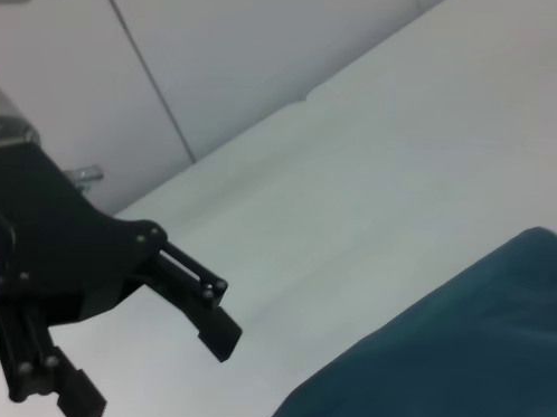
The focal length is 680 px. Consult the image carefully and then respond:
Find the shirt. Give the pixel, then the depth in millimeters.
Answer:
(477,394), 385 millimeters

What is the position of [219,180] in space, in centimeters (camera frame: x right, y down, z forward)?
(-6.7, -3.2, 77.4)

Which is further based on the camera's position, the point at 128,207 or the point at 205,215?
the point at 128,207

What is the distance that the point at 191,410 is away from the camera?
1.542 feet

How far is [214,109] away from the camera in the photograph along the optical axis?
2.793 ft

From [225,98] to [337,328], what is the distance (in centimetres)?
45.0

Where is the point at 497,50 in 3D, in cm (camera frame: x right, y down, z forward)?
(23.4, -16.9, 74.7)

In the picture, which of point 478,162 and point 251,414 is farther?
point 478,162

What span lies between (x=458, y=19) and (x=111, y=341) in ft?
1.925

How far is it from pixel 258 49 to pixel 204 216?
25.7cm

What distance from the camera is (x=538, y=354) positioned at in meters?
0.391

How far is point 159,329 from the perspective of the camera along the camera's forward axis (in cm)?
57.2

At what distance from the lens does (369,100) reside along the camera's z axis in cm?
78.2

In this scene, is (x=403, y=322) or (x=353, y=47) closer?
(x=403, y=322)

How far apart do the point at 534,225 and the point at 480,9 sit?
46.7 centimetres

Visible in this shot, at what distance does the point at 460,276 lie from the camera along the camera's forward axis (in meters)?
0.472

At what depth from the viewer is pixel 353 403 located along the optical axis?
41.6cm

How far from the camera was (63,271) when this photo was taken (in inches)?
11.42
